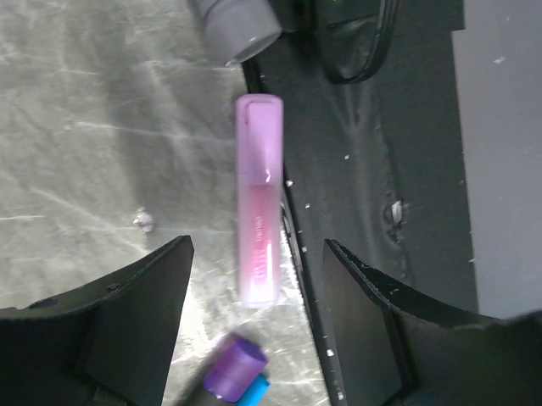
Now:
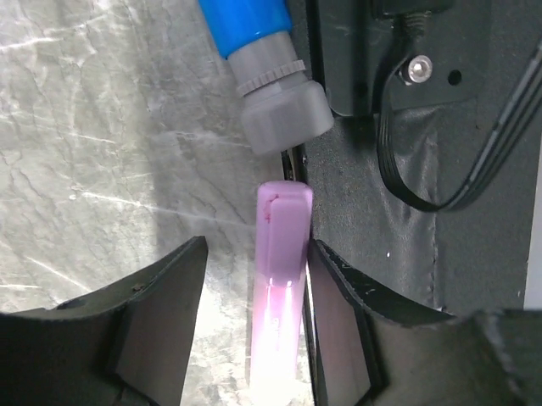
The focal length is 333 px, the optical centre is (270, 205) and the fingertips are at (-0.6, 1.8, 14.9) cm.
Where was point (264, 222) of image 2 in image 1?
[243, 126]
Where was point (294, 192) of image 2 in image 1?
[265, 99]
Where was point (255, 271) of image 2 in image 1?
[236, 178]
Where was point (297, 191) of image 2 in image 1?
[267, 98]
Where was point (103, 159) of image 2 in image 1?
[91, 90]
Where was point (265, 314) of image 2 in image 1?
[249, 221]
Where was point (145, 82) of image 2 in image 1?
[121, 19]
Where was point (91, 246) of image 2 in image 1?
[87, 172]
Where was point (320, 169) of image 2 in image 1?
[277, 85]
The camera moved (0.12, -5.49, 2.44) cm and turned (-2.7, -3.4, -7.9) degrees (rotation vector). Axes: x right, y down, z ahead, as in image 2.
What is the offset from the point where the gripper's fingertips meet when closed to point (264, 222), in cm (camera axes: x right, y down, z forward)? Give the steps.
Match in image 1: (243, 126)
Lens distortion: small
Corrected for the turn = (243, 126) rotated by (2.7, 3.4, 7.9) degrees = (275, 108)
Parallax in y = 108 − 222 = -114 px
Pixels from centre = 108 − 205 = -97 px
Depth = (focal length × move down − pixels from centre × move ahead) ÷ parallax = (333 × (-5.49) − (-97) × 2.44) ÷ (-114) = (-1828.17 − (-236.68)) ÷ (-114) = -1591.49 ÷ (-114) = 14.0 cm
Right of the camera = (x − centre x) × depth ÷ focal length = (264 − 270) × 14.0 ÷ 333 = -0.3 cm
Down from the camera = (y − centre y) × depth ÷ focal length = (222 − 205) × 14.0 ÷ 333 = 0.7 cm
Offset = (right, down, depth) − fingertips = (-0.3, 0.7, 14.0) − (-0.6, 1.8, 14.9) = (0.3, -1.1, -0.9) cm
Is that point where the fingertips would close? maybe
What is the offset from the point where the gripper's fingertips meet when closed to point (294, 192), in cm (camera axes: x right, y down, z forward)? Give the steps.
Match in image 1: (265, 99)
Lens distortion: small
Corrected for the turn = (265, 99) rotated by (2.7, 3.4, 7.9) degrees = (301, 83)
Parallax in y = 83 − 192 = -109 px
Pixels from centre = 83 − 205 = -122 px
Depth = (focal length × move down − pixels from centre × move ahead) ÷ parallax = (333 × (-5.49) − (-122) × 2.44) ÷ (-109) = (-1828.17 − (-297.68)) ÷ (-109) = -1530.49 ÷ (-109) = 14.0 cm
Right of the camera = (x − centre x) × depth ÷ focal length = (294 − 270) × 14.0 ÷ 333 = 1.0 cm
Down from the camera = (y − centre y) × depth ÷ focal length = (192 − 205) × 14.0 ÷ 333 = -0.5 cm
Offset = (right, down, depth) − fingertips = (1.0, -0.5, 14.0) − (-0.6, 1.8, 14.9) = (1.6, -2.3, -0.9) cm
Is that point where the fingertips would close? no
